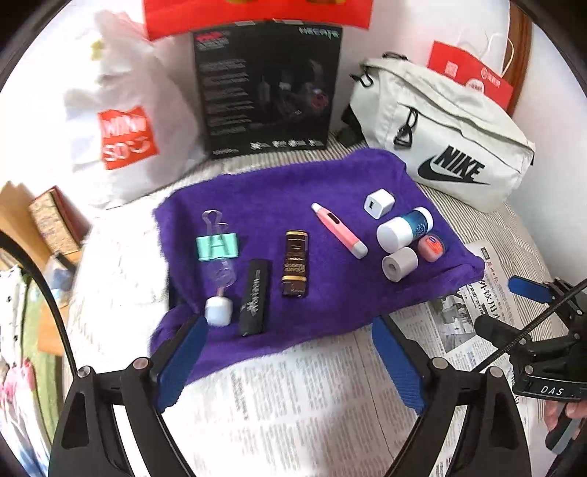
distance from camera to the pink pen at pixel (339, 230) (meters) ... 0.250
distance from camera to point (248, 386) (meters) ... 0.176
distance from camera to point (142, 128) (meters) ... 0.197
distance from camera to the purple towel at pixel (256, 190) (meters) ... 0.285
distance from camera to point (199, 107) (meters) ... 0.275
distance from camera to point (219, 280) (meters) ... 0.227
